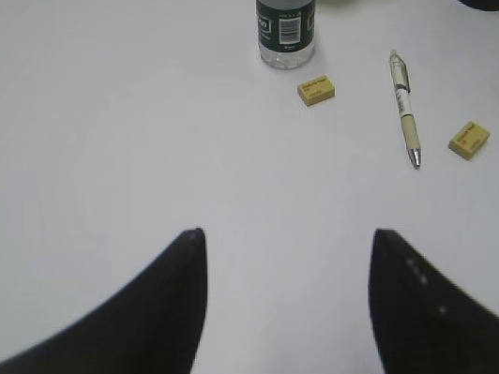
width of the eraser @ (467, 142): 2.1 cm
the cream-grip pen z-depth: 47.4 cm
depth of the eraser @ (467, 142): 40.8 cm
